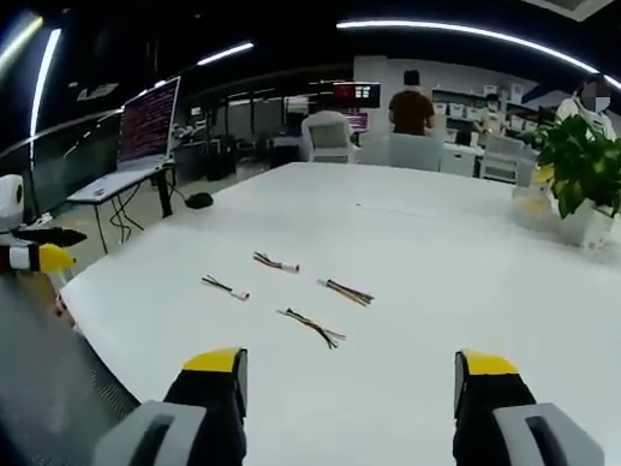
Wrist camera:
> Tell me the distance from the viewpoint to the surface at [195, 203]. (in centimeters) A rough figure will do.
It's roughly 70 centimeters from the lens.
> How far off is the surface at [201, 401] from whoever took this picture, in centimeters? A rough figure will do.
It's about 7 centimeters away.
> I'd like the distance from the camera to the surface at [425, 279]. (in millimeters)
About 334 millimeters.
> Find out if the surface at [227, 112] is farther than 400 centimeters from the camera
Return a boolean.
true
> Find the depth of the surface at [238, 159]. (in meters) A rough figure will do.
I'd say 5.15 meters.
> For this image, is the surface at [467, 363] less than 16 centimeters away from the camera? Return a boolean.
true
